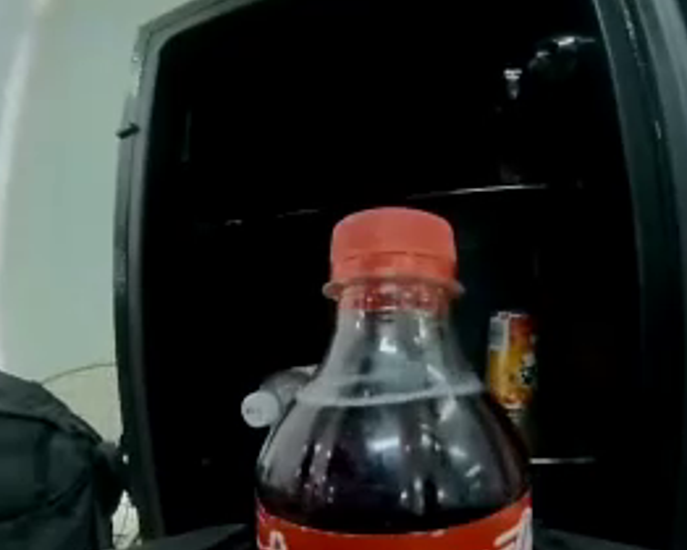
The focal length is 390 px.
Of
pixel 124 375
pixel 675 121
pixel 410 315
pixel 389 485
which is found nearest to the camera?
pixel 389 485

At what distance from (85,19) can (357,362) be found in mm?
1588

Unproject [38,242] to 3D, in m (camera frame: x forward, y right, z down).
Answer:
(1.008, -0.859, -0.115)

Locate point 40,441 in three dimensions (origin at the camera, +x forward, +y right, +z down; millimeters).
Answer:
(497, -462, 229)

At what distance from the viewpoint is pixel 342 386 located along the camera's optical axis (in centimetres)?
7.3

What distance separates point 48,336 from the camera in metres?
0.962

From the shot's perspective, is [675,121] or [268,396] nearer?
[675,121]

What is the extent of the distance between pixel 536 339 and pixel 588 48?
0.310 m

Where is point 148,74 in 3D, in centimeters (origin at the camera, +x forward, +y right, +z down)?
(31.8, -16.7, -17.3)

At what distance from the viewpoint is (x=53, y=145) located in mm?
1046

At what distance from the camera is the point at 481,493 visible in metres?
0.058

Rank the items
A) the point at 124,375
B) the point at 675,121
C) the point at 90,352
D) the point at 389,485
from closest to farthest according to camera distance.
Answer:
the point at 389,485, the point at 675,121, the point at 124,375, the point at 90,352

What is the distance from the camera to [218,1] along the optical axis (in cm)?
31.0

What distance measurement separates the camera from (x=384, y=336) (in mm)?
78

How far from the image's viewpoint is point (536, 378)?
1.335 ft

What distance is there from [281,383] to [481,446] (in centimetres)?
33.3

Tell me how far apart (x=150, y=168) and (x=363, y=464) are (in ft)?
1.032

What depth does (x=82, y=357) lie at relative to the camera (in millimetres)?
935

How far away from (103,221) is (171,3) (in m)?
0.661

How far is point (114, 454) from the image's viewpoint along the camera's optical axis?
0.524 metres

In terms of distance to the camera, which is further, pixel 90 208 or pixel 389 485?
pixel 90 208

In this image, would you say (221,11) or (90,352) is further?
(90,352)

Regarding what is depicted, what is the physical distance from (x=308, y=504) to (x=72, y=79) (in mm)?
1453
